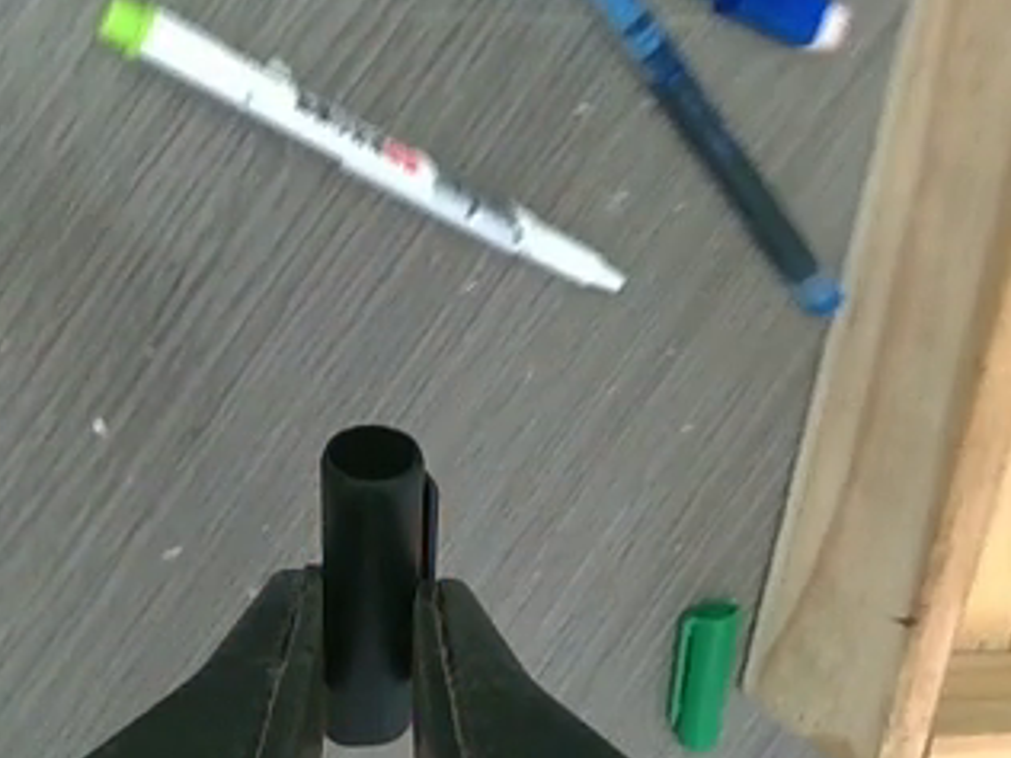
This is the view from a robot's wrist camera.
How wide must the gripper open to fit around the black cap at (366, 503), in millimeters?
10 millimeters

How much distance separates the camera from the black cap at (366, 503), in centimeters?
13.1 centimeters

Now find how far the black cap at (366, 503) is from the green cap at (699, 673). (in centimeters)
22.6 centimeters

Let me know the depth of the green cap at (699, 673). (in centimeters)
33.3 centimeters

